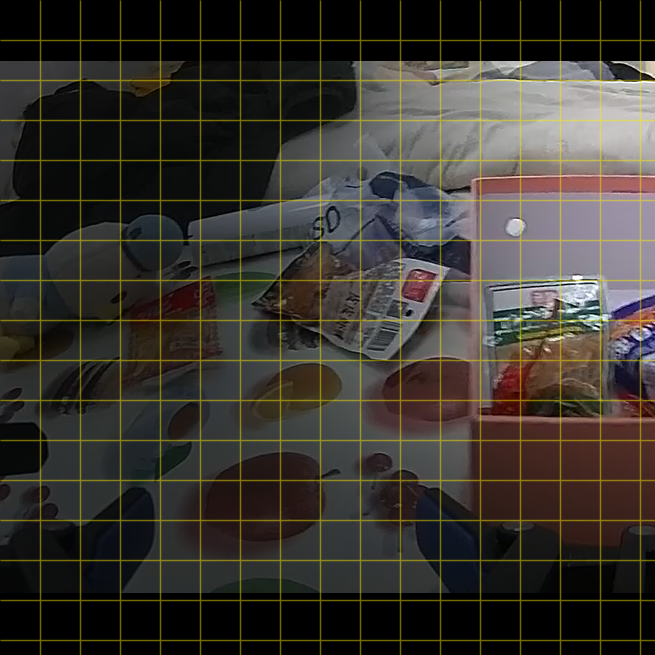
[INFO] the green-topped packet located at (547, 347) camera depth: 0.407 m
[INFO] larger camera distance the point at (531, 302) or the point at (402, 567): the point at (531, 302)
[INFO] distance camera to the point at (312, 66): 0.855 m
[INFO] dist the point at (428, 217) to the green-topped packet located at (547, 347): 0.205 m
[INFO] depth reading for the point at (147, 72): 2.018 m
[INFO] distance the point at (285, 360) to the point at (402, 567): 0.247 m
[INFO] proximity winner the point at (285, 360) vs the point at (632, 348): the point at (632, 348)
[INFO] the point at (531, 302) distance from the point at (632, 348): 0.102 m
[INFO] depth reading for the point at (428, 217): 0.560 m
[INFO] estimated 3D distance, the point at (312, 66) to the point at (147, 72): 1.461 m
